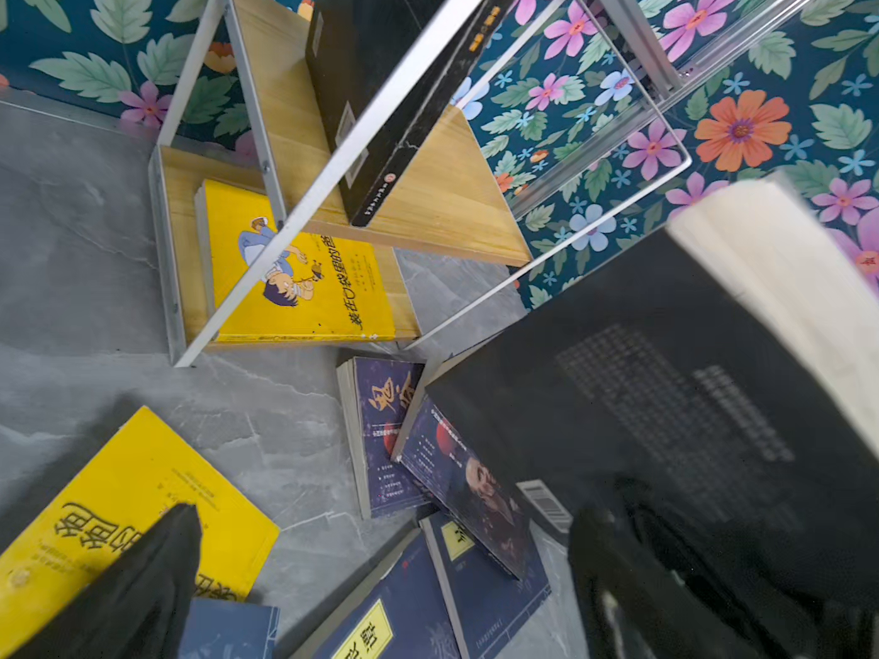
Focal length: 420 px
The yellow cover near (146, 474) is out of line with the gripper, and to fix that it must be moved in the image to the right.
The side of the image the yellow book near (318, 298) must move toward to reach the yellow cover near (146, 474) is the left.
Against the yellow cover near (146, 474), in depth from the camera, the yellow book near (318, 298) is farther.
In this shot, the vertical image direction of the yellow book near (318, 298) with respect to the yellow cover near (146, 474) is up.
